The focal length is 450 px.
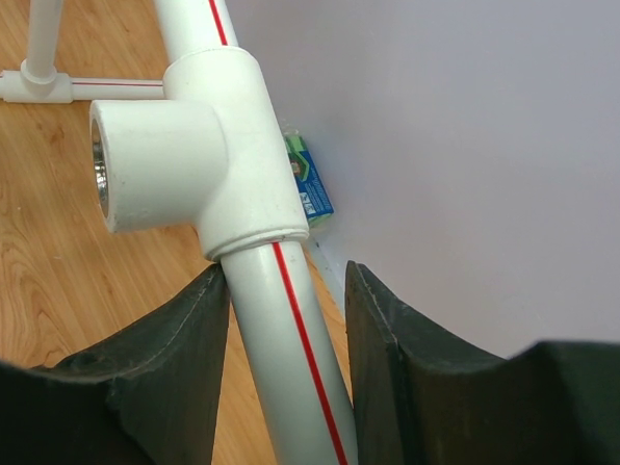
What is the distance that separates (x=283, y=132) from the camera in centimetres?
61.4

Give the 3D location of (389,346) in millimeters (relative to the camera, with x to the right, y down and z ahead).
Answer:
(14, 21, 82)

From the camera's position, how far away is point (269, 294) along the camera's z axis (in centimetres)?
12.1

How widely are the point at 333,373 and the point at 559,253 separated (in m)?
0.381

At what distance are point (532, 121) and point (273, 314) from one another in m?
0.376

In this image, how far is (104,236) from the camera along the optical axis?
1.586ft

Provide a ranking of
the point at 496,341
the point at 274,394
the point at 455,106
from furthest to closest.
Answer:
the point at 496,341, the point at 455,106, the point at 274,394

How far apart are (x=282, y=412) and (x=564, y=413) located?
0.092 meters

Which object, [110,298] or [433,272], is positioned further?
[433,272]

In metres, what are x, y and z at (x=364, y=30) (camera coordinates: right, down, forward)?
(0.060, -0.224, 0.492)

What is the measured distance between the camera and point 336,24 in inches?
20.26

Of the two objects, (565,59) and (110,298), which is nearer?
(565,59)

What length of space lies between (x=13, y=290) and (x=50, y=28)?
0.253 metres

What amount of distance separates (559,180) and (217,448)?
0.430m

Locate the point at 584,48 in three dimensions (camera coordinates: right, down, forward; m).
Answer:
(0.220, -0.148, 0.365)

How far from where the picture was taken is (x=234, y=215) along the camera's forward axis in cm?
12.2

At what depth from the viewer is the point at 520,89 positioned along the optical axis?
0.406 meters

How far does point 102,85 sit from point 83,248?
0.199 meters

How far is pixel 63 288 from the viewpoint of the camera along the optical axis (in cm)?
44.4

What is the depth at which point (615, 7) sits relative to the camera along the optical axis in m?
0.346

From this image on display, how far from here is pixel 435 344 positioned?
8.3cm

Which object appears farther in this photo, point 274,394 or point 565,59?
point 565,59

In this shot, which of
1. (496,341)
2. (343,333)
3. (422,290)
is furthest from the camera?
(343,333)
